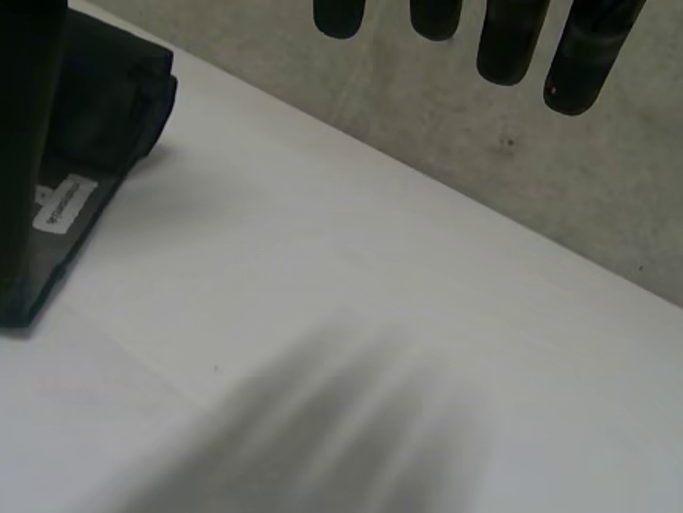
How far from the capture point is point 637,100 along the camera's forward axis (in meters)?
0.628

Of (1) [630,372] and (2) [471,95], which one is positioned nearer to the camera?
(1) [630,372]

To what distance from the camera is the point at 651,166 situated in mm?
637

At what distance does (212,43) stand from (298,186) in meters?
0.358

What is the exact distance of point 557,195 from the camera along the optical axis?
681 mm

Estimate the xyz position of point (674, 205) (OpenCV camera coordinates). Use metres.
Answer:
(0.345, -0.053, 0.636)

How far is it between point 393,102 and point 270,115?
0.150 m

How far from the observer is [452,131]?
714 mm

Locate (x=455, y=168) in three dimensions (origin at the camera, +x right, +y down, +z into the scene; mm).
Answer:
(134, -105, 722)

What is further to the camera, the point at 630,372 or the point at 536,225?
the point at 536,225

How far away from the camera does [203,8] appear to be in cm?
81.3

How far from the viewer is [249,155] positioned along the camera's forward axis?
23.73 inches

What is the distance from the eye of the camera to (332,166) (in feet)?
2.133

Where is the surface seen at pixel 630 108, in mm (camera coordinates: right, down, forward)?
(298, -154, 633)

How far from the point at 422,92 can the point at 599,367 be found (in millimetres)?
385

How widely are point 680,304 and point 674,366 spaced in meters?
0.156

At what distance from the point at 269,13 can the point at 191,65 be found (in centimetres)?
12.4

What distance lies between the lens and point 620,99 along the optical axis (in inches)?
24.96

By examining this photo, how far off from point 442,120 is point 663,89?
0.229 metres

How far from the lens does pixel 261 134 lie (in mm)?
664
